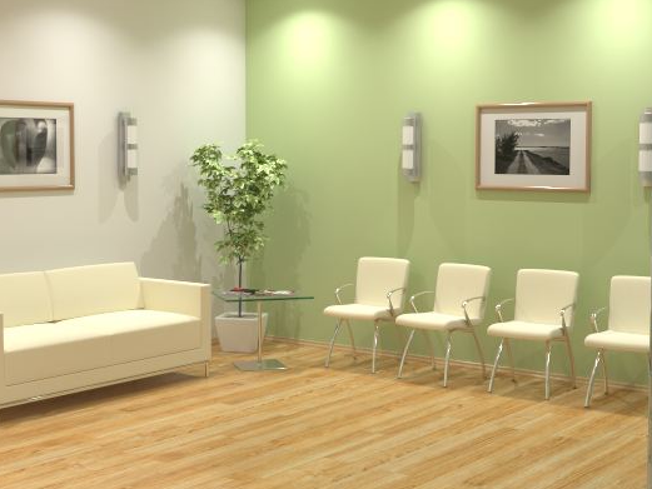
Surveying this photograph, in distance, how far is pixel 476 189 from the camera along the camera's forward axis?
9.07m

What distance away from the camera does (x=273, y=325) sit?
34.5 feet

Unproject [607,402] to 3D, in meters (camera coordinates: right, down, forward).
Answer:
(2.02, 1.13, 8.01)

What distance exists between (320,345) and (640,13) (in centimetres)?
407

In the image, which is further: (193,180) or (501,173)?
(193,180)

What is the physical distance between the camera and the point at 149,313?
8718mm

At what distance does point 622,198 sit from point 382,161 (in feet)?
7.22

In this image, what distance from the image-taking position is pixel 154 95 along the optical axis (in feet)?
31.5

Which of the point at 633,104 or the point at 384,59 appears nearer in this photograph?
the point at 633,104

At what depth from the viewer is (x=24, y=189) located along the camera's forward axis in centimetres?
854

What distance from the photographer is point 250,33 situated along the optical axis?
10.5 metres

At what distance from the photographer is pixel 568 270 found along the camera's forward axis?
8.65m

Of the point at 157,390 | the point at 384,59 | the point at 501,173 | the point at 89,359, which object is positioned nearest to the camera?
the point at 89,359

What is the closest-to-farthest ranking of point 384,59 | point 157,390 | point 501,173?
point 157,390, point 501,173, point 384,59

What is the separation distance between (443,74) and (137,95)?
261cm

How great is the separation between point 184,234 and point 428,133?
2.39m

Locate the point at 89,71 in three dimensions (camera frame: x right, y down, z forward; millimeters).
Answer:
(-1935, -1413, 9023)

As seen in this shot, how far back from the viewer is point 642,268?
8.28 metres

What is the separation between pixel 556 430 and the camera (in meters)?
7.18

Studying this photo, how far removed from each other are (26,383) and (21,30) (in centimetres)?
280

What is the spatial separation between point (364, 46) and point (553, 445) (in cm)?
424

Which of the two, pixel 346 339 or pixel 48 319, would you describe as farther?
pixel 346 339

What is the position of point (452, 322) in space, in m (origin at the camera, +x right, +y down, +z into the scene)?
(0.96, 0.59, 8.50)
